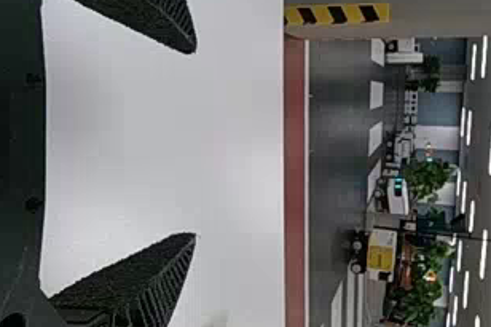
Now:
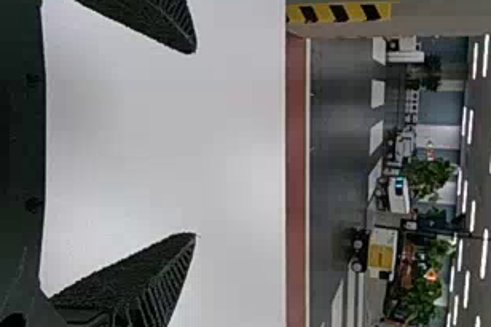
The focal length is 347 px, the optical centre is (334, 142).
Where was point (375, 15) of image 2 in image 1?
[373, 16]
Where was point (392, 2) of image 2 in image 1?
[391, 3]
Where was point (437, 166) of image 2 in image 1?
[436, 167]
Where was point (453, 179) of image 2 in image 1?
[452, 180]
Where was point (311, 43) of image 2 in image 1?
[310, 45]
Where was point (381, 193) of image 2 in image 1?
[380, 194]
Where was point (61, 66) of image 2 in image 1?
[61, 66]
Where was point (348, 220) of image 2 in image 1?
[347, 221]
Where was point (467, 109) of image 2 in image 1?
[466, 109]
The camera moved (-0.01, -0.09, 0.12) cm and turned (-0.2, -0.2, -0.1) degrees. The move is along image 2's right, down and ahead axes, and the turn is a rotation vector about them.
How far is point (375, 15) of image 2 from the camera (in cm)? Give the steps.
Match in image 1: (373, 16)
Lens distortion: small
With the camera's turn undone = (373, 16) rotated by (0.2, 0.2, 0.1) degrees = (374, 15)
Parallax in x = 374 − 375 = -1 px, too small to triangulate
Depth ≈ 198.0 cm
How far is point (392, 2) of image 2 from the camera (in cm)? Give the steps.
Match in image 1: (391, 3)
Lens distortion: small
With the camera's turn undone = (391, 3) rotated by (0.2, 0.2, 0.1) degrees = (393, 2)
Parallax in x = 393 − 392 = 1 px, too small to triangulate
Depth ≈ 192.6 cm
